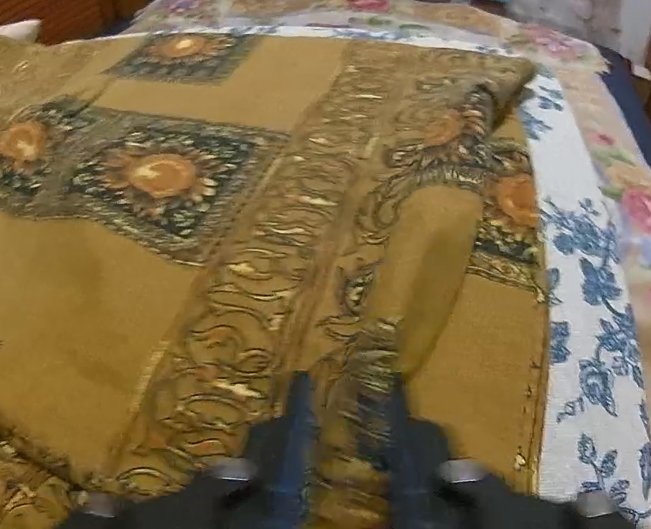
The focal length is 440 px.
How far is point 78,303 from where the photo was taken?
0.143 m

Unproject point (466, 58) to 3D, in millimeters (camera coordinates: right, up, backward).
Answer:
(84, 125, -238)

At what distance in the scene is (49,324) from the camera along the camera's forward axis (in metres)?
0.135

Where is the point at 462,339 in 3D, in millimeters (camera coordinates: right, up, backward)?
(43, -24, -135)

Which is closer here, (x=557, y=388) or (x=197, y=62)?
(x=557, y=388)

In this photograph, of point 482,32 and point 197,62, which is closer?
point 197,62

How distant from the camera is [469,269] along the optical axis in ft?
0.497

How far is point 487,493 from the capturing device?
0.225 ft

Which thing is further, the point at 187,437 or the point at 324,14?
the point at 324,14

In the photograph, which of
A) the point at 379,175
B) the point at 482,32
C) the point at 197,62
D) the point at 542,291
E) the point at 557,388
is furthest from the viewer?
the point at 482,32

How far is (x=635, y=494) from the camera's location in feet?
0.327

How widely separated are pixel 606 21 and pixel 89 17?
2.012m

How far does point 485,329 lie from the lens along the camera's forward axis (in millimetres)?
137

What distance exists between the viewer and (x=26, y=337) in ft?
0.430

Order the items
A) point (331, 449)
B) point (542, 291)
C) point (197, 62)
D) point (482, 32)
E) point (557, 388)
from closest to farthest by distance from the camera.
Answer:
point (331, 449) → point (557, 388) → point (542, 291) → point (197, 62) → point (482, 32)

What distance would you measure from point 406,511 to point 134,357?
98 millimetres

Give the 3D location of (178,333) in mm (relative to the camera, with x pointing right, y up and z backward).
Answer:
(-48, -22, -139)

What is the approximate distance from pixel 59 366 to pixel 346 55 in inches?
9.29

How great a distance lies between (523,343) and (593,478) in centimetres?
5.1

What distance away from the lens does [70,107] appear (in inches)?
9.13

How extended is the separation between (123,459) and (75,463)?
1.6cm

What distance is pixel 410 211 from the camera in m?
0.157

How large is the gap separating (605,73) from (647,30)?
1010 mm
